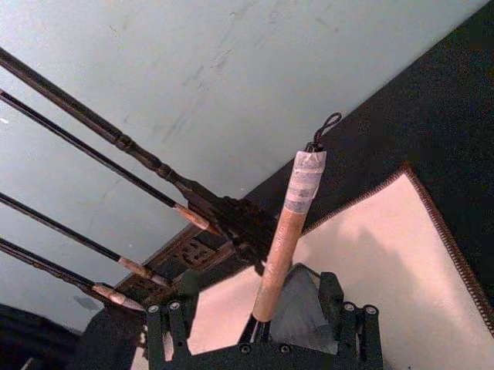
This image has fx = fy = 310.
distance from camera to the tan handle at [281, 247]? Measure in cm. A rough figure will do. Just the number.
17
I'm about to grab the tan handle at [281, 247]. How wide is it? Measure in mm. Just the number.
13
